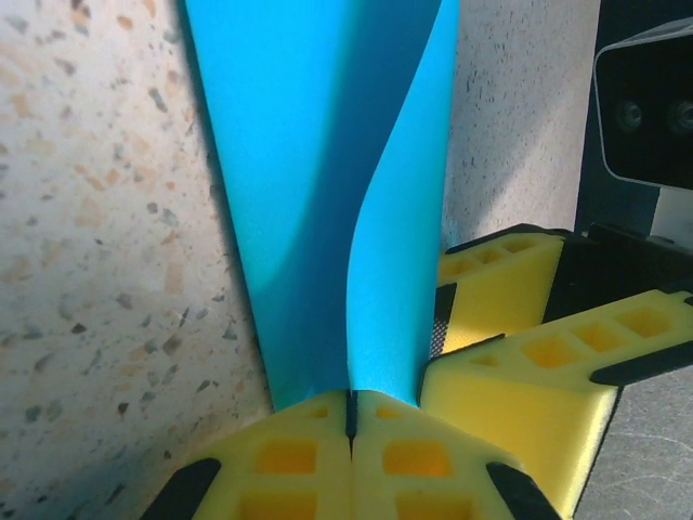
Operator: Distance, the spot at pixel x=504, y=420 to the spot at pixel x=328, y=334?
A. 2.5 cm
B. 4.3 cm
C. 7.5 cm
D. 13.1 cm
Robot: B. 4.3 cm
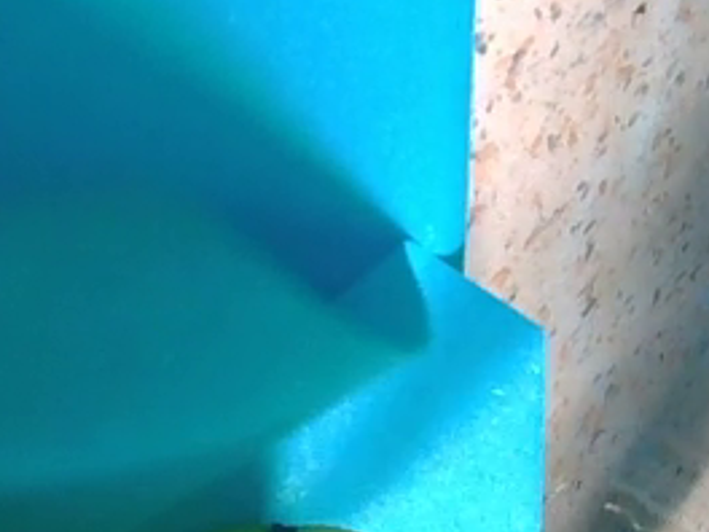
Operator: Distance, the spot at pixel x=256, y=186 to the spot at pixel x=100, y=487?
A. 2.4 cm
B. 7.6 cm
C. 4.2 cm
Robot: A. 2.4 cm
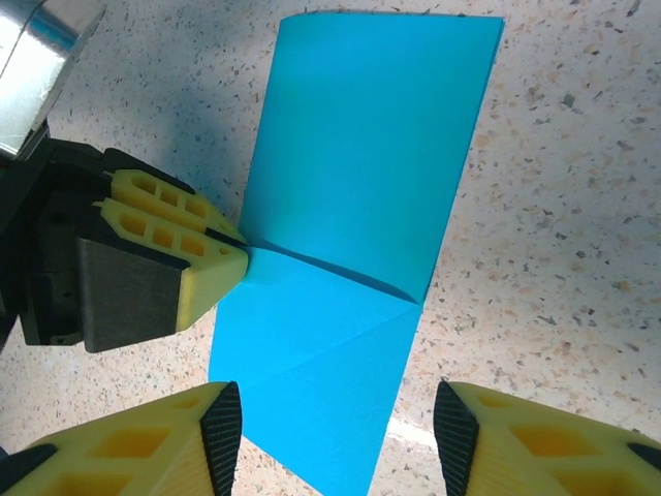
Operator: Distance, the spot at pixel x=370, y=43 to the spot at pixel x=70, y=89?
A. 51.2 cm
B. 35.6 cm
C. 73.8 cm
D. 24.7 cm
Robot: D. 24.7 cm
